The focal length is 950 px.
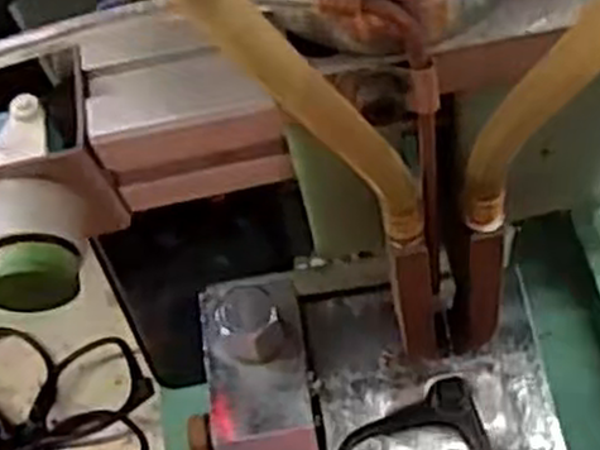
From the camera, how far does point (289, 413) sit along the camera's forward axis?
0.929ft

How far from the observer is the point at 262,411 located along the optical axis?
28.4 centimetres

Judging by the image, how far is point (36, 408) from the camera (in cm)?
49.5

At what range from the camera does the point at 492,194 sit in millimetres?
192

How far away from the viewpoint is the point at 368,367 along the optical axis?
29.7cm

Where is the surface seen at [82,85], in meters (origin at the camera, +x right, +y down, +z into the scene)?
(-0.044, -0.028, 0.205)

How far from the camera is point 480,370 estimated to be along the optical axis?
280 mm

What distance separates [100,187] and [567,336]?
29.1cm

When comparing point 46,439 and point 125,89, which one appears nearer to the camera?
point 125,89

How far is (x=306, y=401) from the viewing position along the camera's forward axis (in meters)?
0.29

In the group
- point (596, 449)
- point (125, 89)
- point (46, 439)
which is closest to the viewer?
point (125, 89)

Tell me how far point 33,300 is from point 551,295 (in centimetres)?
30.1

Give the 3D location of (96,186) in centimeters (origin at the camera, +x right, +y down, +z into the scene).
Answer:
(-4.1, -0.8, 20.1)

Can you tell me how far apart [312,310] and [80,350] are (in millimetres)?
234

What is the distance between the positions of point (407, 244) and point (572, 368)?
0.842 ft

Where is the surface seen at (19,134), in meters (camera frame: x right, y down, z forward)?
(-0.058, -0.019, 0.210)

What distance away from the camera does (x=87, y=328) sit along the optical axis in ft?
1.68

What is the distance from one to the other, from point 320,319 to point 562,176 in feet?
0.40

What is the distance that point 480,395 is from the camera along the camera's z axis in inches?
10.89

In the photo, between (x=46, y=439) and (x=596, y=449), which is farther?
(x=46, y=439)

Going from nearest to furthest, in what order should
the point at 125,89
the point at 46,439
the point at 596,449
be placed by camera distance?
the point at 125,89 < the point at 596,449 < the point at 46,439

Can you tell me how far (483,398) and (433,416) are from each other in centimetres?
1.6
